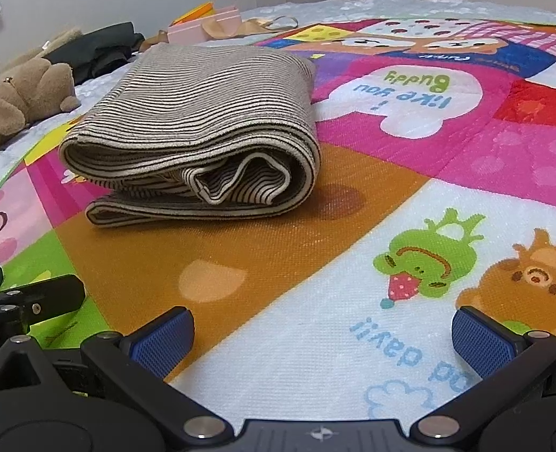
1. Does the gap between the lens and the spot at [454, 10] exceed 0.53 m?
yep
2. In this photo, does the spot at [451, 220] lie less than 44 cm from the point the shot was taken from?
yep
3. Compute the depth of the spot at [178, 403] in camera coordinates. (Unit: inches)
approx. 2.6 in
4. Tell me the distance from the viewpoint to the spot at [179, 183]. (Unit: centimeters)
approx. 22.4 cm
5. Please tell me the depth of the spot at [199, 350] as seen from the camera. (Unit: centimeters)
approx. 16.0 cm
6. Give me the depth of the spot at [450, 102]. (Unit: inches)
approx. 12.2 in
